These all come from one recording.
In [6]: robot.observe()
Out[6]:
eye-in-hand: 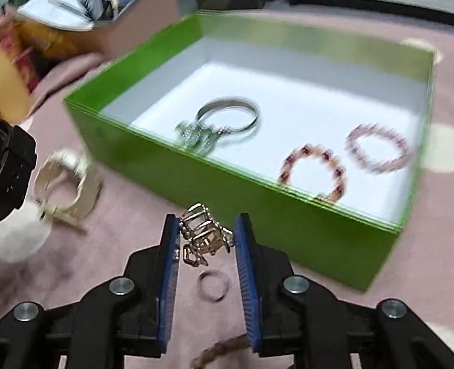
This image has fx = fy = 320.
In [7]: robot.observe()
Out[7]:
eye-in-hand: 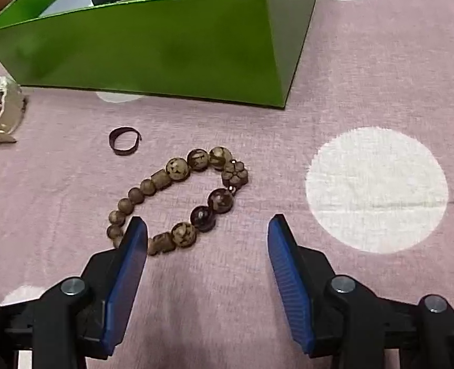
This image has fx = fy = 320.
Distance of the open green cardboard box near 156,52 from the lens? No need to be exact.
That's 170 mm.
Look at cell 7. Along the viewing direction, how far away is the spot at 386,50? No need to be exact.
I'd say 186 mm.
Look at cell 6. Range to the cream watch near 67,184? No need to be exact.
About 288 mm from the camera.
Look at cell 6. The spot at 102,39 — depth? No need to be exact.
The depth is 432 mm.
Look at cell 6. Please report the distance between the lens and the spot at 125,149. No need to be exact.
Maybe 236 mm.
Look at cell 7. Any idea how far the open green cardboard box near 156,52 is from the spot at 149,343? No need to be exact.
Around 153 mm, point to point.
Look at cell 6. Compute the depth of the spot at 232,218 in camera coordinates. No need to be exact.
Maybe 212 mm.
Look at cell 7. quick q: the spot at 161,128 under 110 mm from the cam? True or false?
False.
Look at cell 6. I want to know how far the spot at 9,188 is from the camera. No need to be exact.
Its depth is about 163 mm.
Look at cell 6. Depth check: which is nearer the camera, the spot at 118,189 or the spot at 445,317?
The spot at 445,317 is closer to the camera.
